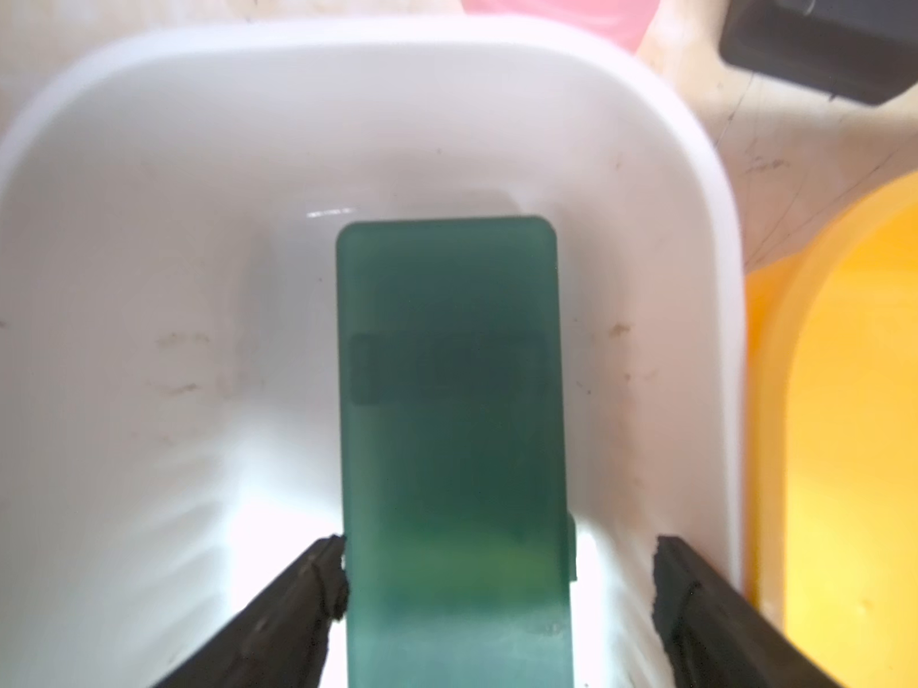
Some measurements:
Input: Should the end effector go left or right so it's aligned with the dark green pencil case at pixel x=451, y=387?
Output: left
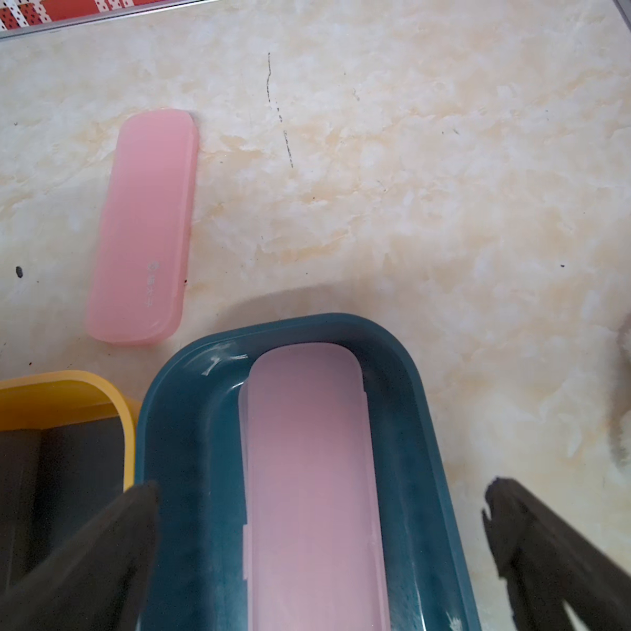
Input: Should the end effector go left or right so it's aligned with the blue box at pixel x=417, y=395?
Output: right
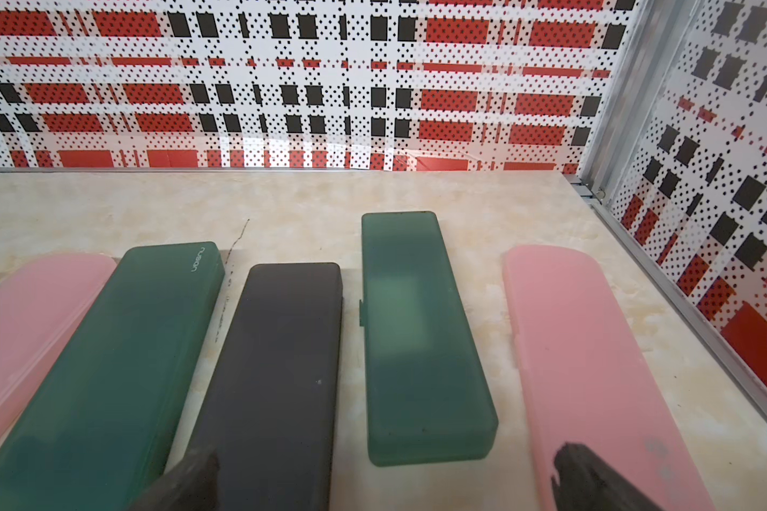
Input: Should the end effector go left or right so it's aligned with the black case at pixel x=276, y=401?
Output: left
